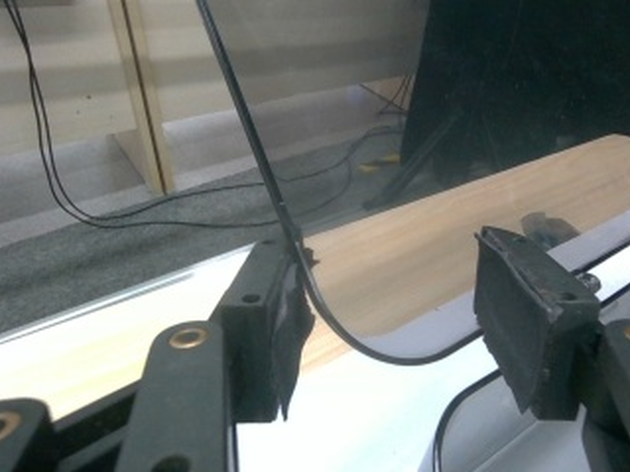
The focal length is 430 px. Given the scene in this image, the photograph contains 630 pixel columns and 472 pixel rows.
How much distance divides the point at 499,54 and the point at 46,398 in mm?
255

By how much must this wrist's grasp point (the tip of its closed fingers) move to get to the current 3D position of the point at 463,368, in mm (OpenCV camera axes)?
(54, 57, 91)

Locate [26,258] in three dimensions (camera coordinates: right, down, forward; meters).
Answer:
(-0.748, 0.059, 1.170)

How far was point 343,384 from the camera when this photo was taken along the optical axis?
0.195 m

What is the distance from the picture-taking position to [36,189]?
1377 mm

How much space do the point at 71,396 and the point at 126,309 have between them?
0.056m

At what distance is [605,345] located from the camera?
6.3 cm

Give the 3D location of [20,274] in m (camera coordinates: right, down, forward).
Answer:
(-0.735, 0.097, 1.128)

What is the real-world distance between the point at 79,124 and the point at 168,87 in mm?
244

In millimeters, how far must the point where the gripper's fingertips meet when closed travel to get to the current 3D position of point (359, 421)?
100

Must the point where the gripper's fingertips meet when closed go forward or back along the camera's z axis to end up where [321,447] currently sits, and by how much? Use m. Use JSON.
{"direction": "forward", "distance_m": 0.060}

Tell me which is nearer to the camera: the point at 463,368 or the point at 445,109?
the point at 445,109

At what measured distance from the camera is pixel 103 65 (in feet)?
3.531

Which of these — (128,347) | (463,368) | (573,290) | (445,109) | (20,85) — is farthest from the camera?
(20,85)

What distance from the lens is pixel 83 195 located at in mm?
1368

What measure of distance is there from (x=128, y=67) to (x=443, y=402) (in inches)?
46.29

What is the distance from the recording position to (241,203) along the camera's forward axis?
140.3 cm

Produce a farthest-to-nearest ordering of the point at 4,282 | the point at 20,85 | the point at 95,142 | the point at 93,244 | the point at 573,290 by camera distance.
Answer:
1. the point at 95,142
2. the point at 93,244
3. the point at 4,282
4. the point at 20,85
5. the point at 573,290

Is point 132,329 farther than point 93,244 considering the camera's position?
No

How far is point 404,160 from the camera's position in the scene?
0.540 ft

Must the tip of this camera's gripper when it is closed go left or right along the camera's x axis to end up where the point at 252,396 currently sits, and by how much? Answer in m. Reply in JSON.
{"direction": "left", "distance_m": 0.030}

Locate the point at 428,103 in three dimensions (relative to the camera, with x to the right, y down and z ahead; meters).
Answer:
(0.046, -0.054, 0.170)

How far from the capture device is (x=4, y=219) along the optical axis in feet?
4.183

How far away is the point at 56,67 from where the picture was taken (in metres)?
1.020

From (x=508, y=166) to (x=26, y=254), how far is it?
1.308 meters

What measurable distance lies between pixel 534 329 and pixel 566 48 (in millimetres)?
179
